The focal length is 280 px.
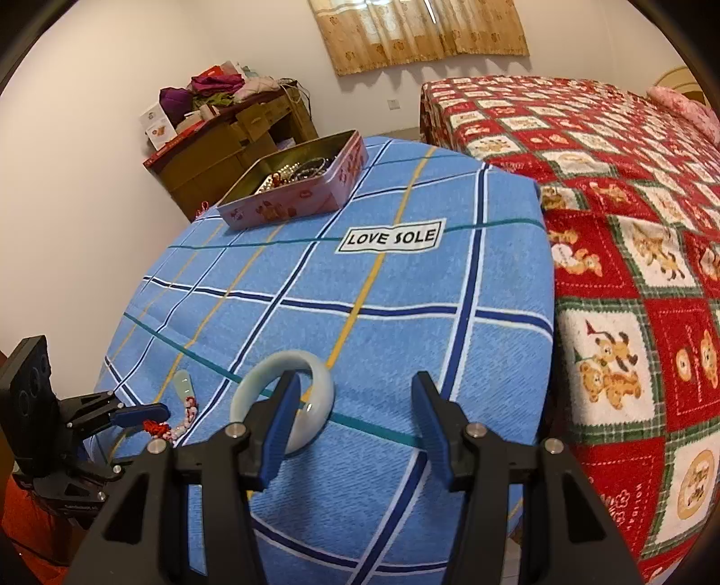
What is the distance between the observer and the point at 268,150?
1.241 meters

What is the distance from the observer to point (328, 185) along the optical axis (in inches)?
11.16

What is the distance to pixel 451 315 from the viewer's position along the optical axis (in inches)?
6.07

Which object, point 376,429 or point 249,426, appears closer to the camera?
point 249,426

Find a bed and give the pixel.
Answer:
(630, 179)

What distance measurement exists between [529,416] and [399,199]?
0.228 m

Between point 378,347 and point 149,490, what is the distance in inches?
5.55

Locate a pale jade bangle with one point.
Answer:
(321, 393)

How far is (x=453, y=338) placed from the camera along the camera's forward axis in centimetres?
14.4

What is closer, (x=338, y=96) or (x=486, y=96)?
(x=486, y=96)

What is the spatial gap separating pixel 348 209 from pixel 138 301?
36.9 centimetres

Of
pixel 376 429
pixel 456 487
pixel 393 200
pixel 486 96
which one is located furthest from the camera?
pixel 486 96

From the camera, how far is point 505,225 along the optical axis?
172mm

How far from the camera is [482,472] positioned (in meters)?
0.060

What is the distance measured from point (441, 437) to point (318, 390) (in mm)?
81

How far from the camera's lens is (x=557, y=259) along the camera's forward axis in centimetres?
17.0

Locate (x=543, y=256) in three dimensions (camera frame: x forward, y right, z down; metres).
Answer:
(0.149, 0.128, -0.034)

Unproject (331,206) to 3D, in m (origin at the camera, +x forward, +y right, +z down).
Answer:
(0.306, -0.024, -0.117)

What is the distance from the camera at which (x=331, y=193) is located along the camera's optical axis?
29.1 cm
